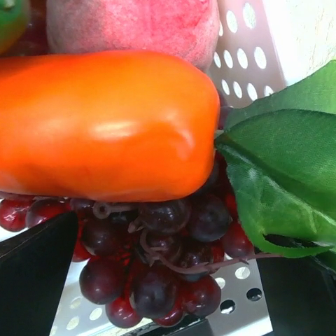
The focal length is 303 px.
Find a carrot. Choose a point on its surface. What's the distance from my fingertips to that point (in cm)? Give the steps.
Where the fingertips would meet: at (164, 219), depth ≈ 14.8 cm
Carrot: at (53, 126), depth ≈ 7.9 cm
Forward = object depth - fingertip depth = 7.9 - 14.8 = -6.9 cm
Right of the fingertips ≈ -2.6 cm
Down from the fingertips ≈ -3.6 cm
Straight-line distance = sqrt(forward^2 + right^2 + down^2) = sqrt((-6.9)^2 + (-2.6)^2 + (-3.6)^2) = 8.2 cm
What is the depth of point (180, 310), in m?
0.128
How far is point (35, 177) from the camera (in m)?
0.087
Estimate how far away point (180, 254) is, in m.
0.125
